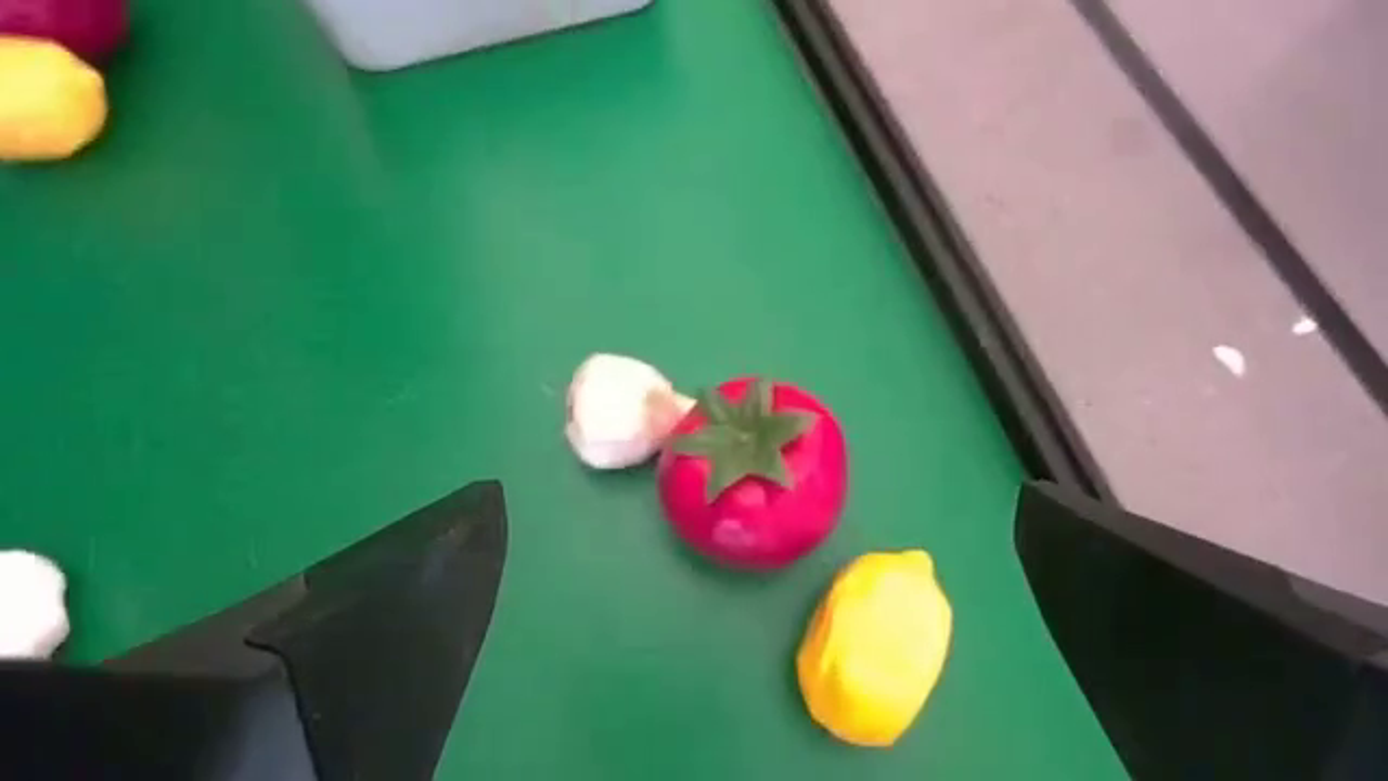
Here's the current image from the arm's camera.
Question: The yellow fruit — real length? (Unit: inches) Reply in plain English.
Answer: Physically, the yellow fruit is about 2.8 inches in length.

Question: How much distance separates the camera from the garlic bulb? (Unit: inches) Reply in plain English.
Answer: The garlic bulb appears at a camera distance of 10.4 inches.

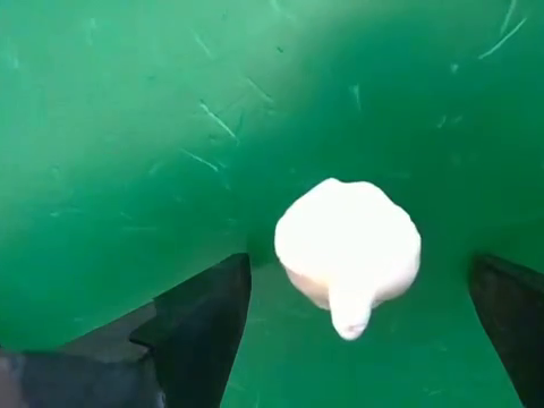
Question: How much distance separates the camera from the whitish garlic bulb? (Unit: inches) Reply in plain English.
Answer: The whitish garlic bulb appears at a camera distance of 3.3 inches.

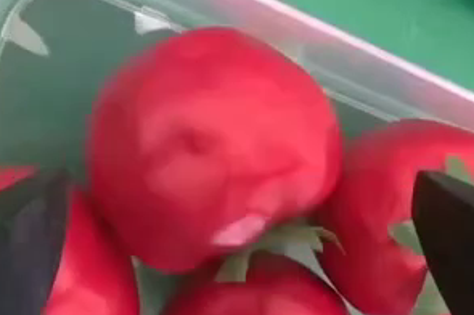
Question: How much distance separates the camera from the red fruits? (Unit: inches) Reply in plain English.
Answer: The red fruits appears at a camera distance of 4.6 inches.

